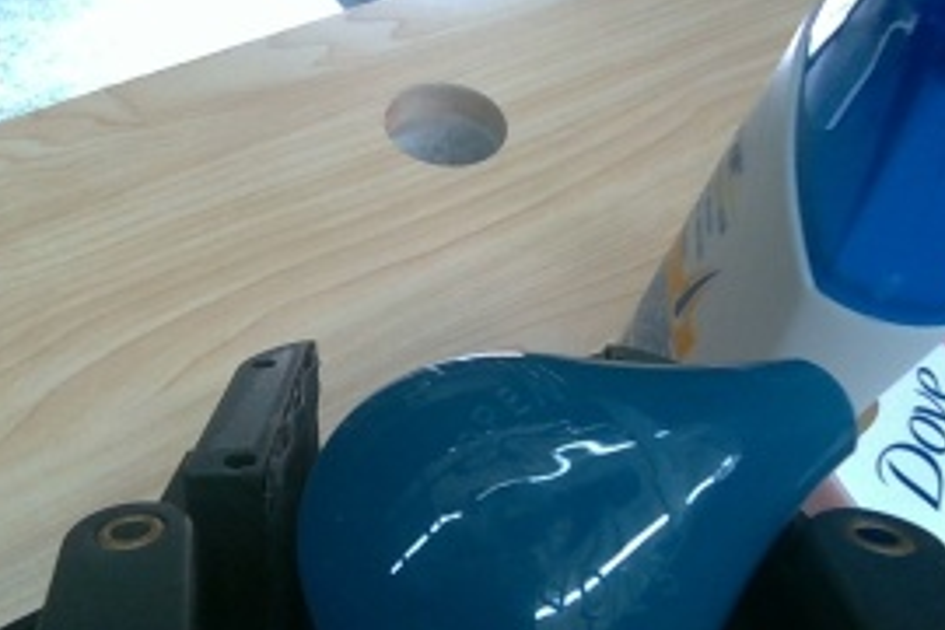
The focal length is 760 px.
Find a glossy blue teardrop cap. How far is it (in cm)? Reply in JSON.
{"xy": [551, 502], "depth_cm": 7.2}
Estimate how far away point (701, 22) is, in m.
0.355
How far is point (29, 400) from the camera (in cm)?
23.2
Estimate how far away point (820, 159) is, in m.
0.098
